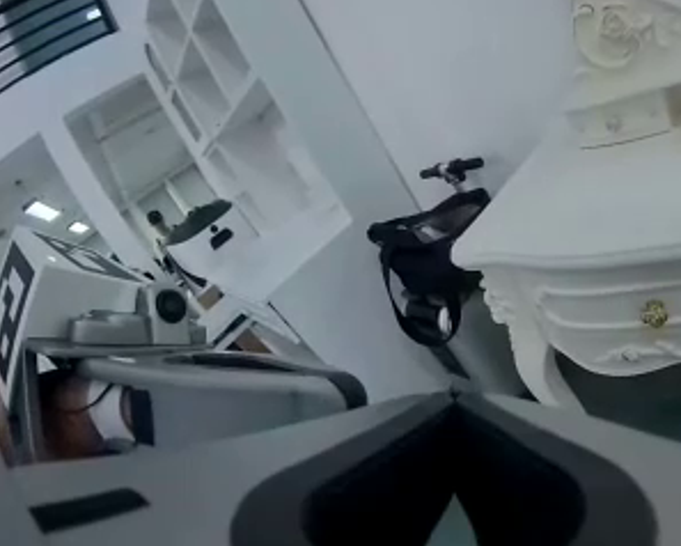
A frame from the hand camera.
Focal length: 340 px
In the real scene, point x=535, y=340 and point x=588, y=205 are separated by 26.8 centimetres, point to point.
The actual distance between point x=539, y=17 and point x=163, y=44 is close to 156.5 centimetres.
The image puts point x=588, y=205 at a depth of 36.5 centimetres.
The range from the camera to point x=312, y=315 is 104.1 centimetres.
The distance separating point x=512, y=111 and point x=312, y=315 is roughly 77.2 centimetres.
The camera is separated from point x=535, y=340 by 52.9 centimetres.
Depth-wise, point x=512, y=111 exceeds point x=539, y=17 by 19.0 centimetres.
